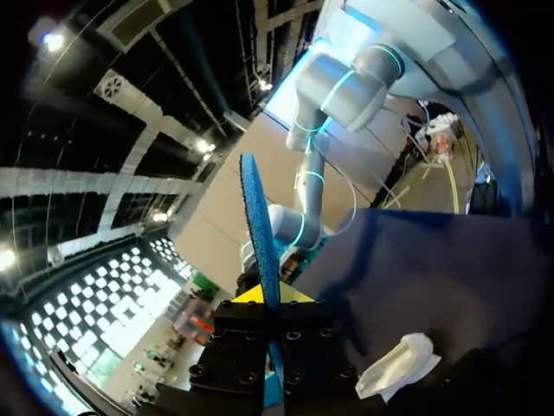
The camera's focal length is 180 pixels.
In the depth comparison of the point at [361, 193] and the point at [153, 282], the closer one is the point at [361, 193].
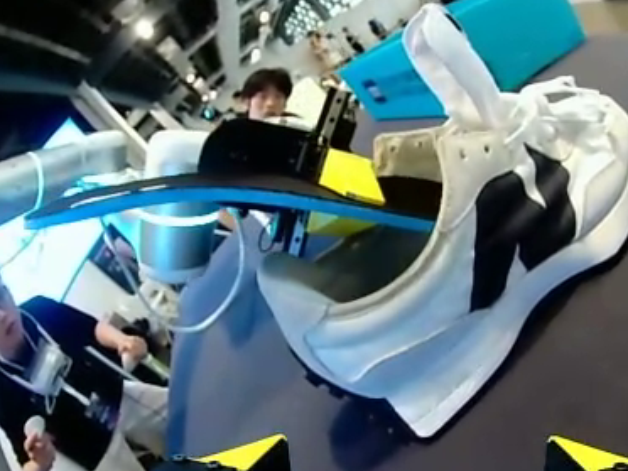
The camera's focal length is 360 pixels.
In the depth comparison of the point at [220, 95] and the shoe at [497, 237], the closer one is the shoe at [497, 237].
